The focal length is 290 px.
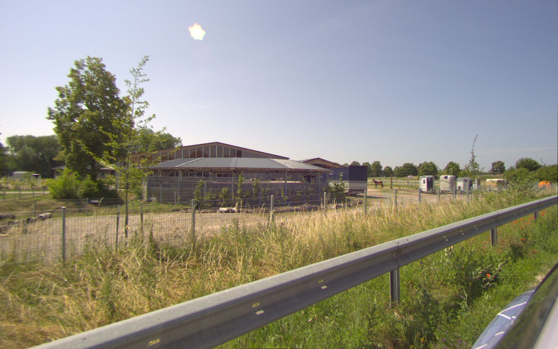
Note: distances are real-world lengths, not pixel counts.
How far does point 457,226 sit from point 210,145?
43656 millimetres

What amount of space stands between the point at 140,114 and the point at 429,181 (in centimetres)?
4506

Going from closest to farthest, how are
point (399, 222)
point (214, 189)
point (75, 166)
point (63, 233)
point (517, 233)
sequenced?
1. point (517, 233)
2. point (399, 222)
3. point (63, 233)
4. point (214, 189)
5. point (75, 166)

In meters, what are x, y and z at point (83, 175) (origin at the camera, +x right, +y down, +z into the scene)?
(-19.48, 0.43, 29.32)

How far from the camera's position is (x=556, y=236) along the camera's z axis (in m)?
6.12

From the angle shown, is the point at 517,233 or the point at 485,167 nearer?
the point at 517,233

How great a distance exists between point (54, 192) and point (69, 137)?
9.48 meters

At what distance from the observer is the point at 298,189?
75.0ft

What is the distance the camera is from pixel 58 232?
11.3m

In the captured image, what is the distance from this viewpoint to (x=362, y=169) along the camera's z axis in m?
34.6

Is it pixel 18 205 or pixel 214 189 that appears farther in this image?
pixel 18 205

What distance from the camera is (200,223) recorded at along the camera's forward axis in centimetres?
1343

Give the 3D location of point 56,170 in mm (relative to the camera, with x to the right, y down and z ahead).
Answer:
(-18535, -41, 24469)

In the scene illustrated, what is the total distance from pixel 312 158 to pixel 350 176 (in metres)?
17.7

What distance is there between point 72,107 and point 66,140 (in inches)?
141

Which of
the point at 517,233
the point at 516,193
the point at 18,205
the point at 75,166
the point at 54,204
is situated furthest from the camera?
the point at 75,166

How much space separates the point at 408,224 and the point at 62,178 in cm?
2676

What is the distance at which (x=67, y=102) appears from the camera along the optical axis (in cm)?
3080

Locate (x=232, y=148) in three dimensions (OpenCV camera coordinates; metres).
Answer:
(-7.78, -3.90, 52.12)

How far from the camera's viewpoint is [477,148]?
74.5 ft

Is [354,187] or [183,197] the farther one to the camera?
[354,187]

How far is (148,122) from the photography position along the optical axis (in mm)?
7615

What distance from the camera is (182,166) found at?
20914mm
